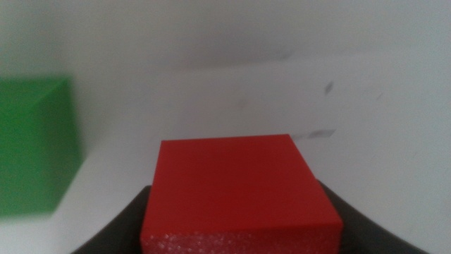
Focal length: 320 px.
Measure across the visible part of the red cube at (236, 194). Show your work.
Physical size ≈ 5.3 cm
Opposite edges: (150, 194), (325, 194)
Size in the image = 325 - 150 = 175 px
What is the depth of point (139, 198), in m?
0.106
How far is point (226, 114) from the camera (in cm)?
18.7
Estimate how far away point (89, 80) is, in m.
0.169
